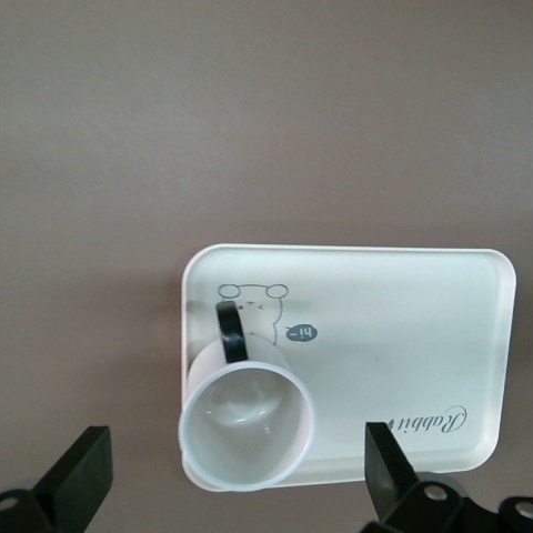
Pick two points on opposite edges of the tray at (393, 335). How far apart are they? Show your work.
Actual size ~ 22.0 cm
Edges: (344, 481), (349, 248)
Size in the image = sqrt((349 - 344)**2 + (481 - 248)**2) = 233 px
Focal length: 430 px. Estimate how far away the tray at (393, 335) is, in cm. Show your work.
Distance = focal length * actual size / size in the image = 430 * 22.0 / 233 = 40.6 cm
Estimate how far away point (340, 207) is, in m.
0.37
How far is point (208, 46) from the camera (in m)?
0.34
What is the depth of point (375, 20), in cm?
35.7
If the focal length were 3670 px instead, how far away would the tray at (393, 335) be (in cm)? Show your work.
Distance = focal length * actual size / size in the image = 3670 * 22.0 / 233 = 346.5 cm
